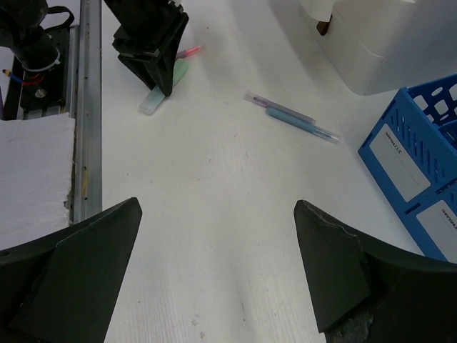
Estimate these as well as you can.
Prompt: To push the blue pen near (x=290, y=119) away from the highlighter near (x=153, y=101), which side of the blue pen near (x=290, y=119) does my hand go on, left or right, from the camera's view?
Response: left

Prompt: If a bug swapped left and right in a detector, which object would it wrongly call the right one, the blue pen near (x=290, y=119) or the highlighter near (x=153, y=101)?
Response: the highlighter

